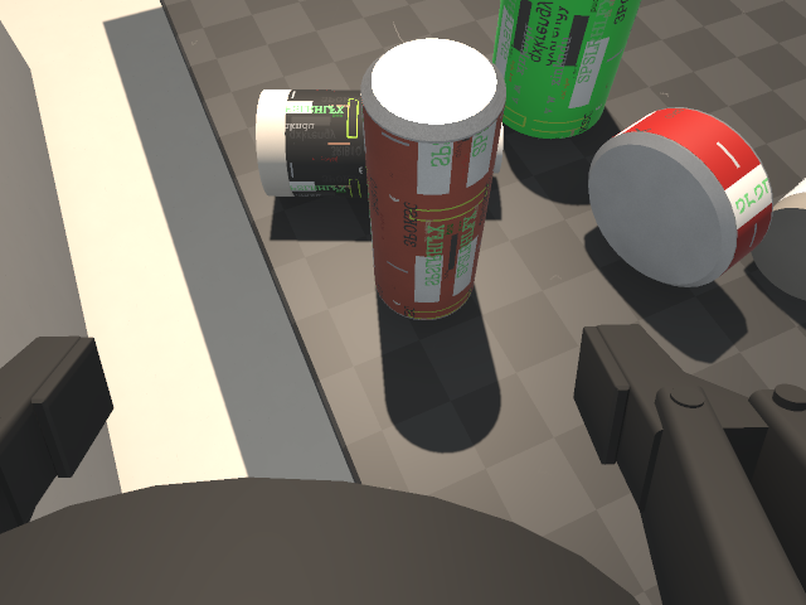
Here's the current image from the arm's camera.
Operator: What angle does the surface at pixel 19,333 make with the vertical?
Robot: 0 degrees
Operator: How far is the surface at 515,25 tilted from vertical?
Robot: 0 degrees
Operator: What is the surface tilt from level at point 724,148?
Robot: 12 degrees
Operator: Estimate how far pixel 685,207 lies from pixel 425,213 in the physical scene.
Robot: 13 cm
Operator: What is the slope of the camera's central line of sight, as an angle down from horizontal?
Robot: 59 degrees
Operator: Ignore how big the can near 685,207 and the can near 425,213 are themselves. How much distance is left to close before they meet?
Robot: 7 cm
